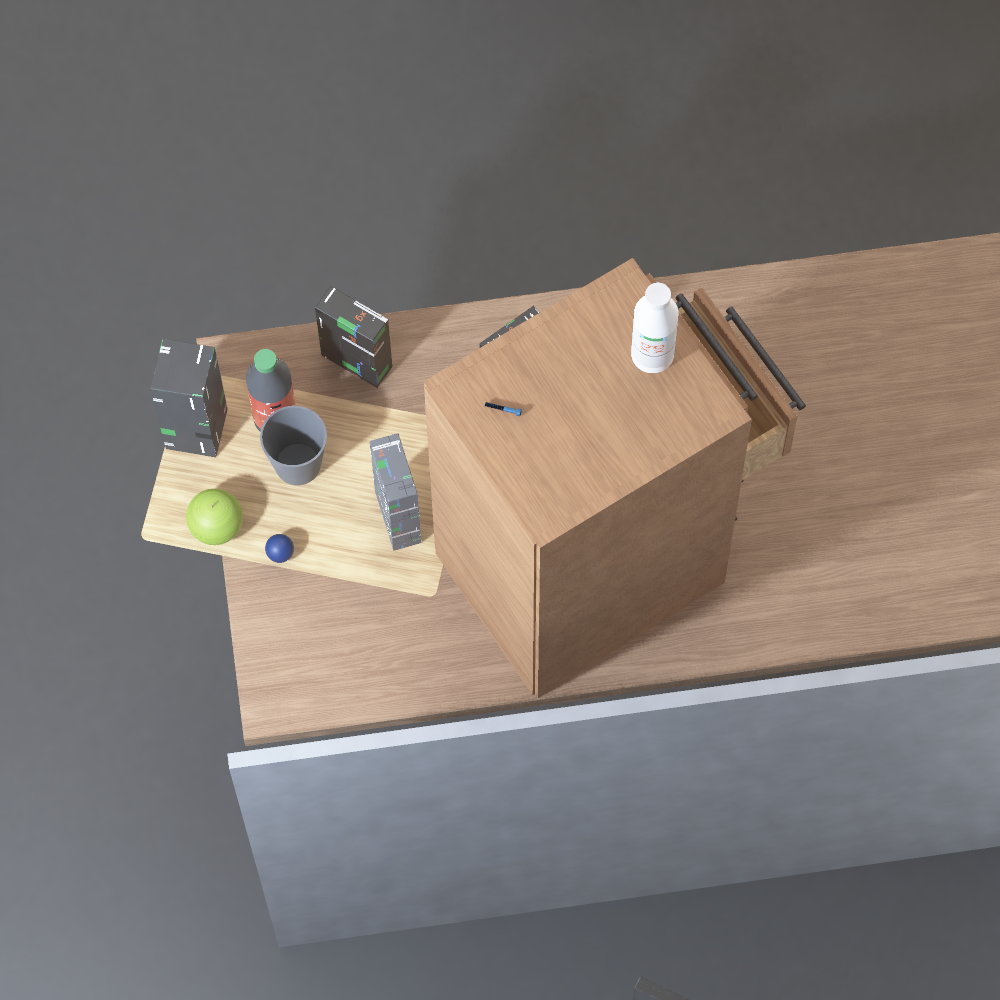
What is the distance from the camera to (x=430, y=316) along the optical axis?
4.642m

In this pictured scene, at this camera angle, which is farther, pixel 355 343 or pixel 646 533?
pixel 355 343

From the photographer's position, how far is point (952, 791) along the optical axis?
466.0 cm

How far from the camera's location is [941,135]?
5435mm

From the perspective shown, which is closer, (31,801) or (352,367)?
(352,367)

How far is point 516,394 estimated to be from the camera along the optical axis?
3.979 m

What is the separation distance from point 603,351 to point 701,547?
0.401 meters

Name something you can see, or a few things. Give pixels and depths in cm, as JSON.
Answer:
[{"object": "box", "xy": [395, 491], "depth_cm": 434.6}]

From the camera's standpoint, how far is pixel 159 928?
494.3 cm

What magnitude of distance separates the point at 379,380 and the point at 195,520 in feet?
1.110

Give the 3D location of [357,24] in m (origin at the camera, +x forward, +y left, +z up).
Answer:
(5.520, 0.239, 0.799)

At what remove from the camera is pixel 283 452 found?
4561 mm

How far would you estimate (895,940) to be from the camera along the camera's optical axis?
16.172ft

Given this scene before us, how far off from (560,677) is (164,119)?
1.502 m

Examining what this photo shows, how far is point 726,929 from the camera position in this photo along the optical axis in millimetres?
4937

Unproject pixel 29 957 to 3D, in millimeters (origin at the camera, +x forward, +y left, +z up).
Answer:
(4927, 706, -686)

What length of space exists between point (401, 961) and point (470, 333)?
97.6cm

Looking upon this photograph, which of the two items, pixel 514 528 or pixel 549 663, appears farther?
pixel 549 663
